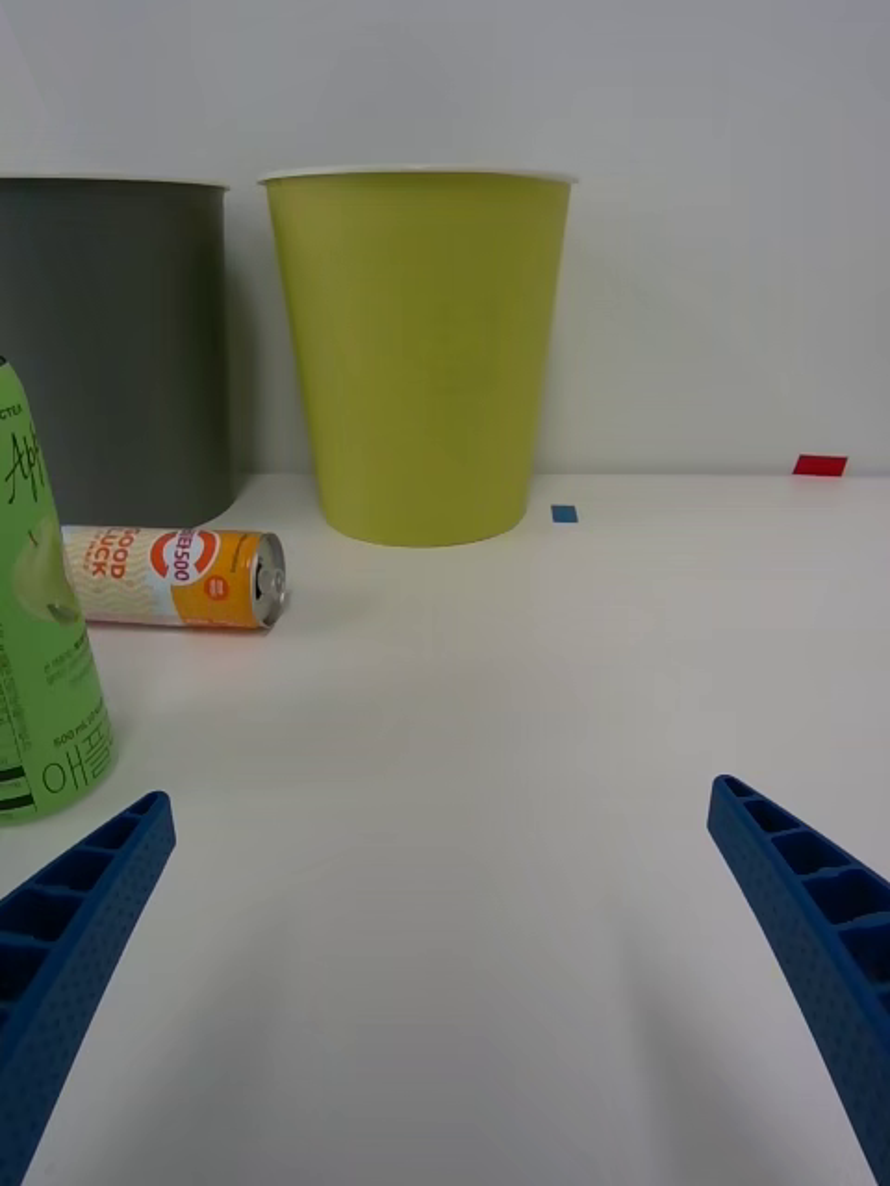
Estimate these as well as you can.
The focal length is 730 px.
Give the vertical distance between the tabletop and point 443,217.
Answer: Its height is 20.6cm.
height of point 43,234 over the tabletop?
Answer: Its height is 19.9cm.
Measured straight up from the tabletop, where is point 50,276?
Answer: It's 17.7cm up.
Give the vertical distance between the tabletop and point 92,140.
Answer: It's 26.2cm up.
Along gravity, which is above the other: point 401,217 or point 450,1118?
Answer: Point 401,217 is higher.
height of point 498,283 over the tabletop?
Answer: It's 17.1cm up.
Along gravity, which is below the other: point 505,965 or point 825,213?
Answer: It's point 505,965.
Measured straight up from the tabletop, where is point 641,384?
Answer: Its height is 7.9cm.
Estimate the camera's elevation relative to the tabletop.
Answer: The camera is at 20.1cm.
